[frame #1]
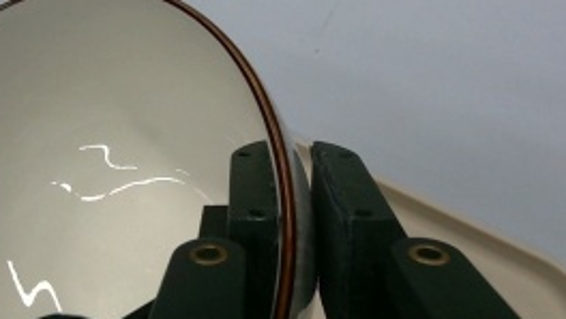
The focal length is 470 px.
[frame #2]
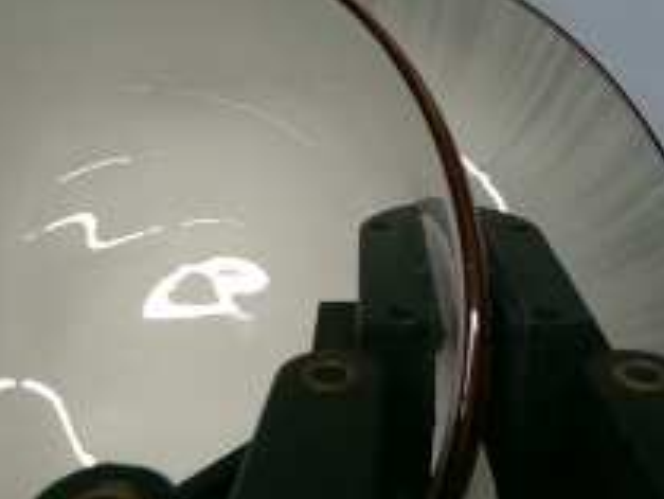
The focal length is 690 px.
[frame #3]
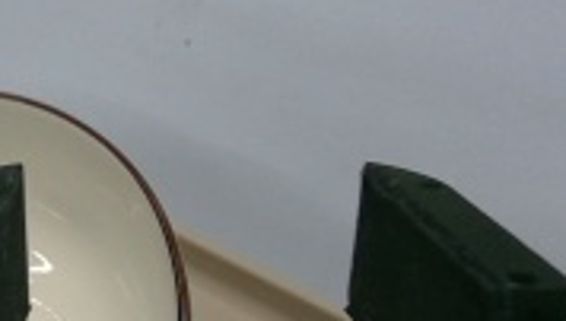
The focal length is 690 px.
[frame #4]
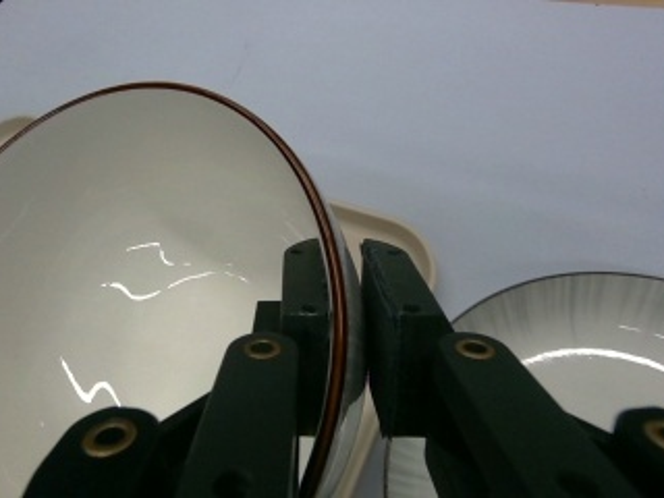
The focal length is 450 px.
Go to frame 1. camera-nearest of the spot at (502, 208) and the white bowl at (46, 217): the white bowl at (46, 217)
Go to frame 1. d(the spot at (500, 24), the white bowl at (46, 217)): 0.279 m
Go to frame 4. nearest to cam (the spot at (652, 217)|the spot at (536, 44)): the spot at (652, 217)
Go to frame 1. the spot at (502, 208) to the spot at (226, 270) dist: 0.206 m
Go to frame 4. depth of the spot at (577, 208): 0.247 m
